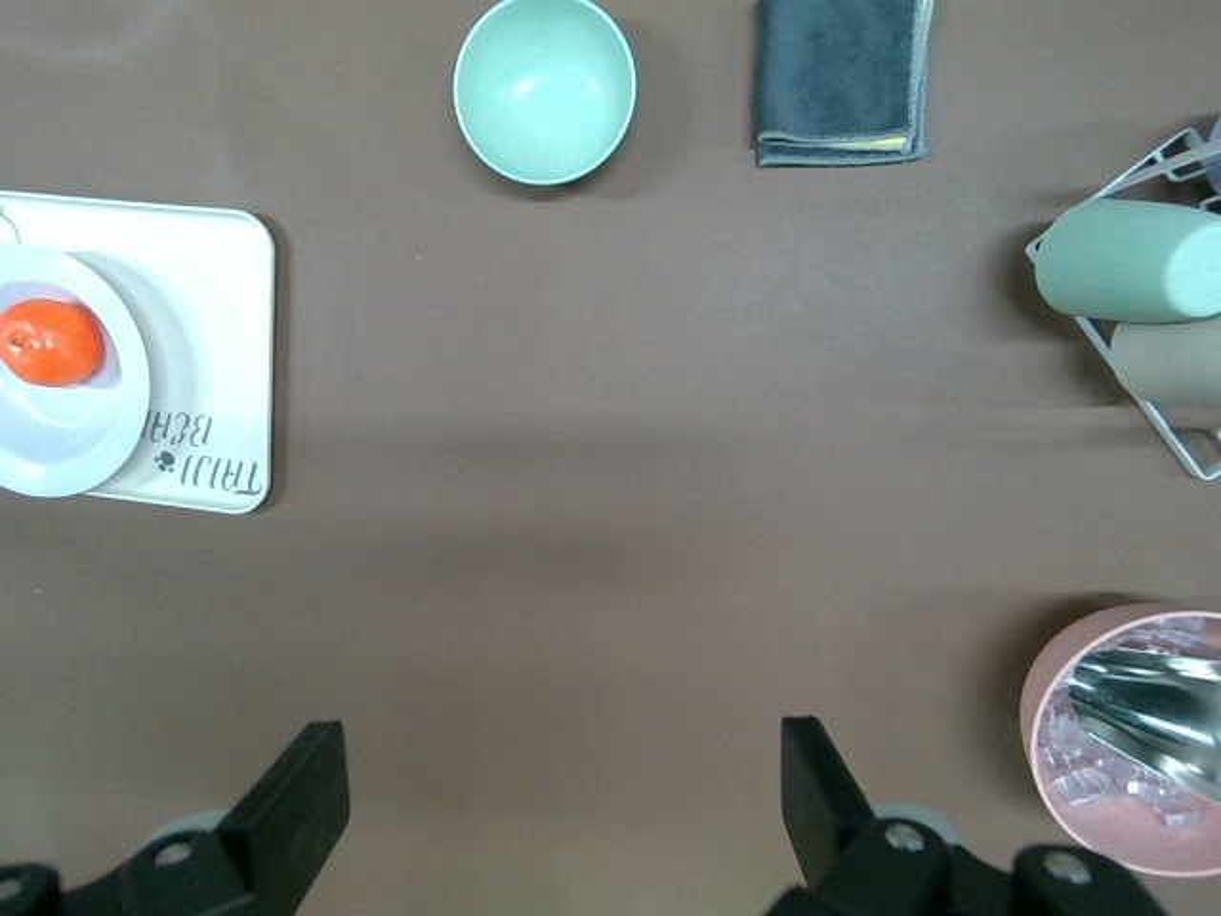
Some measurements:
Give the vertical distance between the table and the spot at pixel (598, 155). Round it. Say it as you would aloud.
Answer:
Two centimetres
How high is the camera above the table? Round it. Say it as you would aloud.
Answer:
Sixty-one centimetres
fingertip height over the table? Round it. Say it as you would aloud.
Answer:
Forty-six centimetres
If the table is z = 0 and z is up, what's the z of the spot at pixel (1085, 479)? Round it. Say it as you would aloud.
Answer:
Zero centimetres
